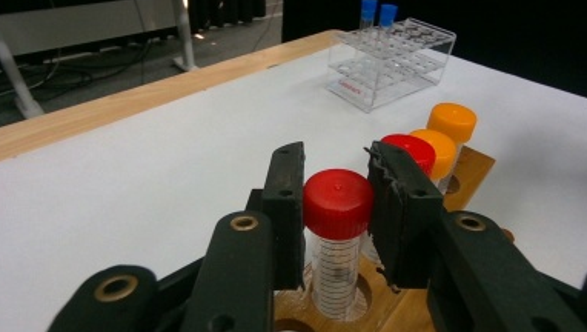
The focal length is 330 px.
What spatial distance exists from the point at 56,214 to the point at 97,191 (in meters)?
0.03

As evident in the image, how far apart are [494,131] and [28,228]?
0.46m

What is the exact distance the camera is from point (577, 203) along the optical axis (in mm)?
295

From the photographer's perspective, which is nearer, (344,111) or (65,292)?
(65,292)

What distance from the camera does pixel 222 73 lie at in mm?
505

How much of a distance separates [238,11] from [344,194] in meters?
2.66

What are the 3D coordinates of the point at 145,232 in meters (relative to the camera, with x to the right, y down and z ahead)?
(-0.107, 0.048, 0.246)

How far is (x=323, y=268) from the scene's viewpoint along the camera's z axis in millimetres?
97

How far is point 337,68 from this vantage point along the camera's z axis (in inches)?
16.47

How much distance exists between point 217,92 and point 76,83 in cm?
161.1

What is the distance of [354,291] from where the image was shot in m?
0.10

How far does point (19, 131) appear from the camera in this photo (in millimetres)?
365

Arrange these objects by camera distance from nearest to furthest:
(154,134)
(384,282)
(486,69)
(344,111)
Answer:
(384,282) → (154,134) → (344,111) → (486,69)

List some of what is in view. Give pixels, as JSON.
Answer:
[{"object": "clear plastic rack", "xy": [392, 60]}]

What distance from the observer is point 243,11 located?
8.092 ft

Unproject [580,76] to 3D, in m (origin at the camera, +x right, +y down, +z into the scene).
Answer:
(0.685, -0.215, 0.763)

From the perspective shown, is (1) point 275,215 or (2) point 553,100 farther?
(2) point 553,100

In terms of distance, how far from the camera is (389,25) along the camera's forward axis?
0.35 m
